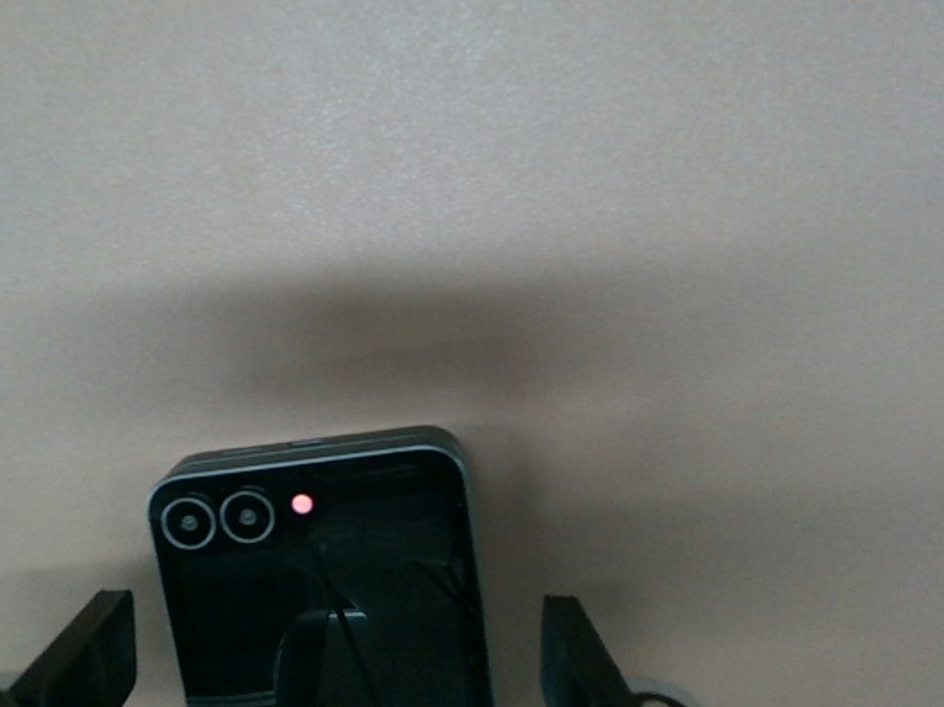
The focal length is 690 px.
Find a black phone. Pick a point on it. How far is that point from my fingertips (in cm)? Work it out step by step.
Where the fingertips would meet: at (340, 610), depth ≈ 16.4 cm
Black phone: at (325, 600), depth ≈ 14.9 cm
Ahead = object depth - fingertip depth = 14.9 - 16.4 = -1.5 cm
Right of the fingertips ≈ -0.2 cm
Down from the fingertips ≈ -0.8 cm
Straight-line distance = √(ahead² + right² + down²) = √((-1.5)² + (-0.2)² + (-0.8)²) = 1.7 cm
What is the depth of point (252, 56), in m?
0.147
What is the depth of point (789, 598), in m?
0.164
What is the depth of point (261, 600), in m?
0.150
